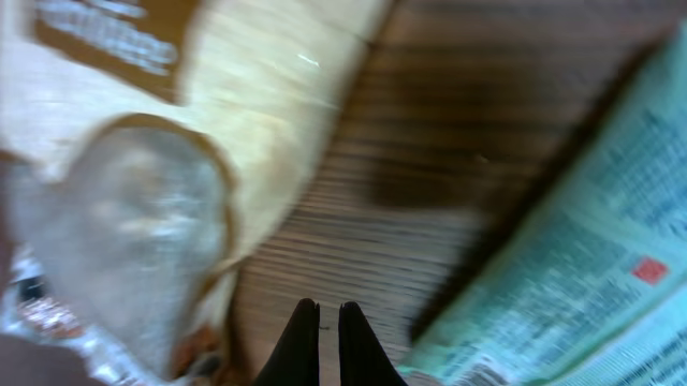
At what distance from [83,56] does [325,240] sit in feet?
0.339

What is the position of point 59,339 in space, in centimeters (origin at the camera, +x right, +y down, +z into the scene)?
(-15.3, 8.0, 18.7)

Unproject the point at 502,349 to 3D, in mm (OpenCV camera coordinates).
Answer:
(57, 55, 121)

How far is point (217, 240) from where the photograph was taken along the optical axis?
11.6 centimetres

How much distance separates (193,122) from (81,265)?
82 millimetres

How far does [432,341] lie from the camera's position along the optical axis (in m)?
0.132

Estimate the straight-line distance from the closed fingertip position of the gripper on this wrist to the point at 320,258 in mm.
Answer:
45

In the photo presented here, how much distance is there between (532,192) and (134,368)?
15.9 centimetres

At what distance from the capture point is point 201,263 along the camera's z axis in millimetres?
119

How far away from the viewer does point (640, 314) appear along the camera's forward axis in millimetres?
102

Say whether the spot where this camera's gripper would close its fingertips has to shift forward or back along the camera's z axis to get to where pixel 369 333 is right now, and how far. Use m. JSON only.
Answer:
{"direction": "back", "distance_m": 0.021}

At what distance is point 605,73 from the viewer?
9.0 cm

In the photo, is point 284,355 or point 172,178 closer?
point 284,355

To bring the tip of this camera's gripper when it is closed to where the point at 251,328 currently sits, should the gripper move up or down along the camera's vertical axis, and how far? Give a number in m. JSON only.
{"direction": "down", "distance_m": 0.030}

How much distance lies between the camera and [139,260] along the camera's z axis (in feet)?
0.407

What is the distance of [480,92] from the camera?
10.1cm

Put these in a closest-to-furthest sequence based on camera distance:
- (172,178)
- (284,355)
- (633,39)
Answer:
(284,355), (633,39), (172,178)

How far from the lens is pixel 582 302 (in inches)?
4.13

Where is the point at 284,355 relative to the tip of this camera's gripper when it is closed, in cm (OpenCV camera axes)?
(-1.0, -0.4, -3.0)

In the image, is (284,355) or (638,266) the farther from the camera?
(638,266)

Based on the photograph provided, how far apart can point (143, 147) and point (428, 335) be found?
0.123m

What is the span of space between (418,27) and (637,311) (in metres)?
0.106

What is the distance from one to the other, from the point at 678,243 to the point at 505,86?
0.205ft

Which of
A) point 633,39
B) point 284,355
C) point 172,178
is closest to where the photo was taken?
point 284,355

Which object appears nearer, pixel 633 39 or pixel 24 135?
pixel 633 39

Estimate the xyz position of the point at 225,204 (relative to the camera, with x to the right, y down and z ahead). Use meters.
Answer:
(-0.037, 0.004, 0.112)

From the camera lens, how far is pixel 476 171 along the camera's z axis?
0.108 m
